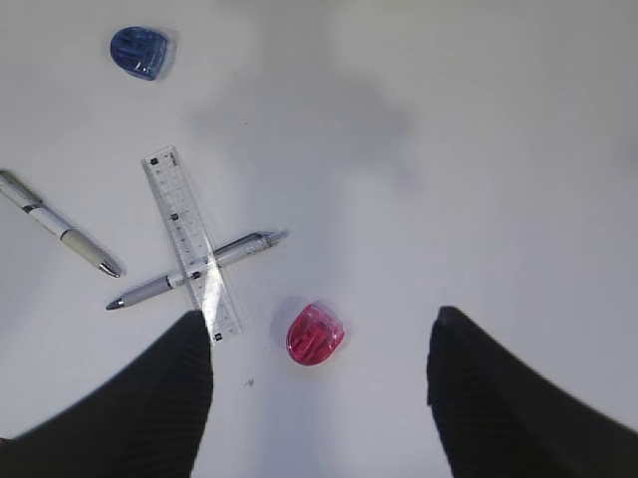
Query: Which has the larger depth value, the surface at x=510, y=190 or the surface at x=147, y=355?
Result: The surface at x=510, y=190.
Query: How far is the surface at x=323, y=103 from where the picture was taken? Write numbers in words.
Result: Three hundred eighty-nine millimetres.
Query: I'd like the distance from the camera to the surface at x=35, y=144. Write numbers in words.
Result: Four hundred six millimetres.
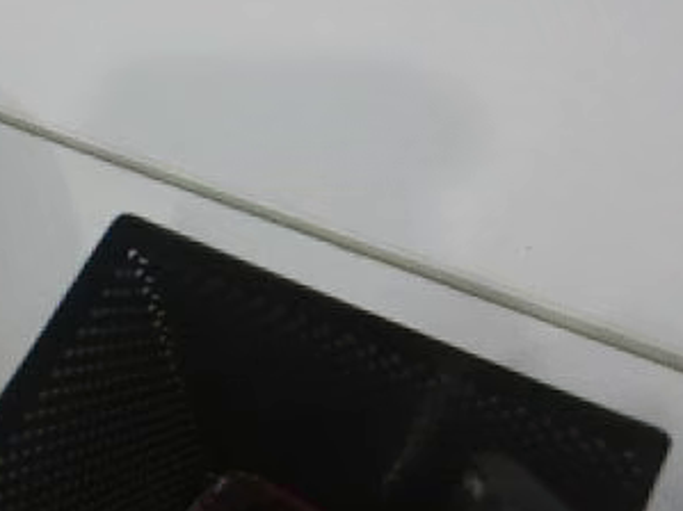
Query: Which has the larger depth value, the surface at x=158, y=402 or the surface at x=270, y=240?
Result: The surface at x=270, y=240.
Query: How far is the surface at x=448, y=220 from where the picture was taken? Write numbers in words.
Result: Two hundred sixty-six millimetres.
Query: I'd like the distance from the camera to the surface at x=560, y=53. Write numbers in words.
Result: Two hundred eighty-nine millimetres.
